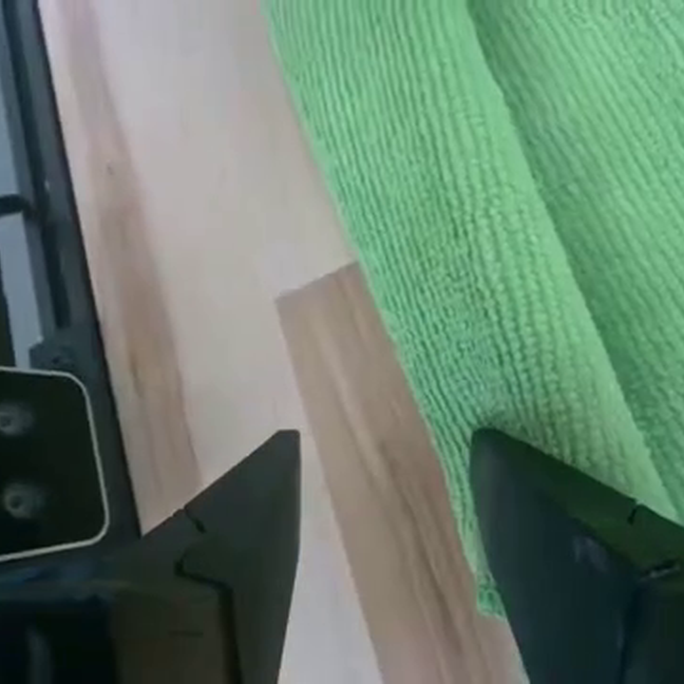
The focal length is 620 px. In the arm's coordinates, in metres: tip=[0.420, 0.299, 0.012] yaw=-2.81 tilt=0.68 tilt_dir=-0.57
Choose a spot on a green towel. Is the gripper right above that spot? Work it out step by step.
Green towel: pixel (631, 171)
Where the gripper would land: (423, 448)
Error right in the image ≈ 0.042 m
Error up in the image ≈ 0.050 m
Image right, in the arm's axes = (cos(yaw), sin(yaw)) = (cos(-2.81), sin(-2.81)) = (-0.946, -0.326)
Image up, in the arm's axes = (-sin(yaw), cos(yaw)) = (0.326, -0.946)
Move = error right × image right + error up × image up = 0.042 × (-0.946, -0.326) + 0.050 × (0.326, -0.946) = (-0.023, -0.061) m
Target = tip + move = (0.420, 0.299) + (-0.023, -0.061) = (0.397, 0.238) m
Distance to move = √((-0.023)² + (-0.061)²) = 0.065 m
Lined up (within 0.02 m)? 0.065 ≥ 0.02, so no
